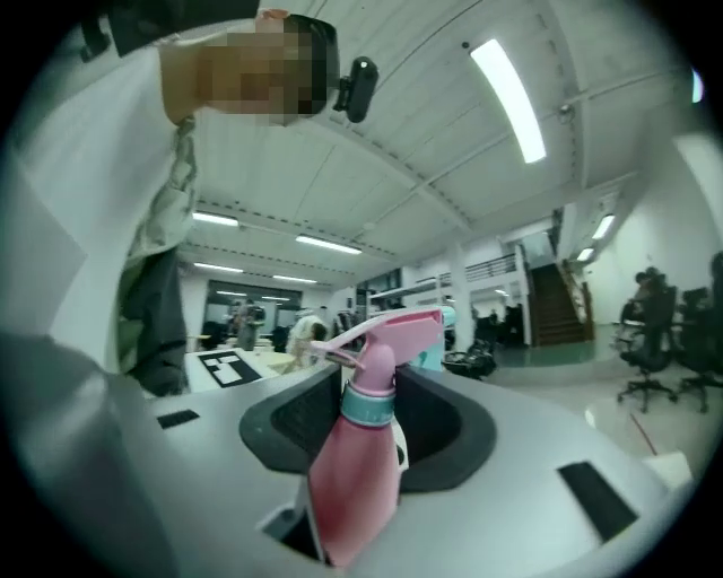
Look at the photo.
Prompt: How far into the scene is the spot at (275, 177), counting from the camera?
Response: The spot at (275, 177) sits about 180.8 cm away.

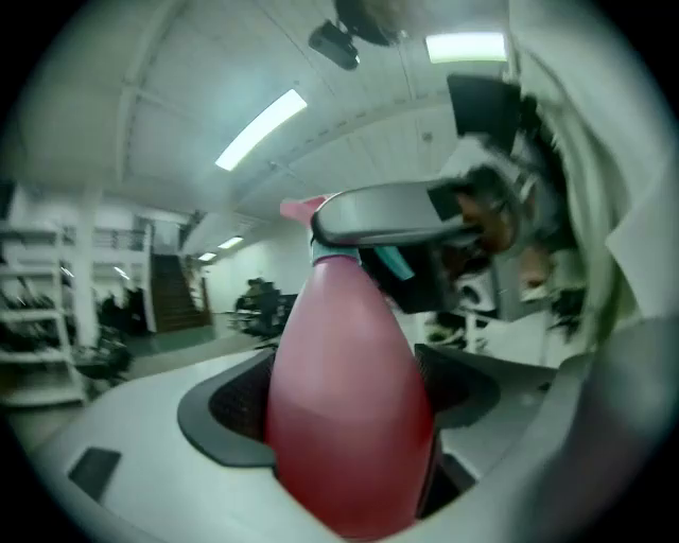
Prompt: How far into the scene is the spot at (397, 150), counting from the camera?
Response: The spot at (397, 150) sits about 211.1 cm away.

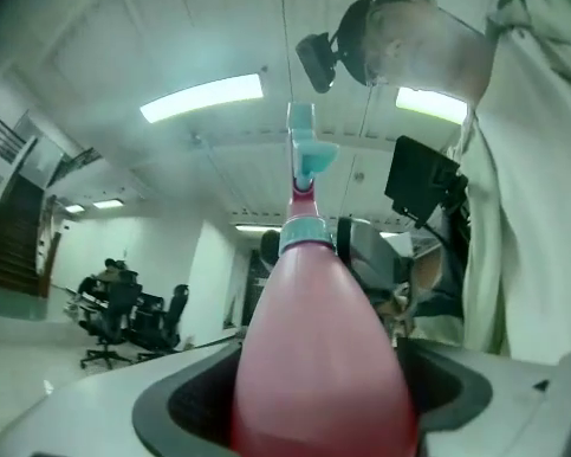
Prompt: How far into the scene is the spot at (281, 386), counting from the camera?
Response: The spot at (281, 386) sits about 5.7 cm away.

